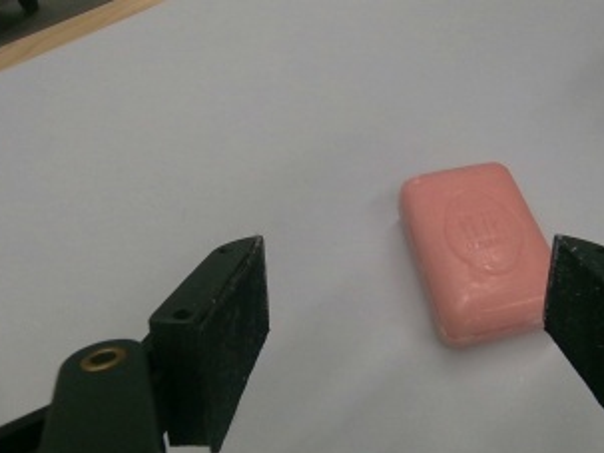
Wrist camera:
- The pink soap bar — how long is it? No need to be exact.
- roughly 76 millimetres
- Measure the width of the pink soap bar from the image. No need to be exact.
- roughly 52 millimetres
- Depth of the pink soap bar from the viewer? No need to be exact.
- roughly 178 millimetres
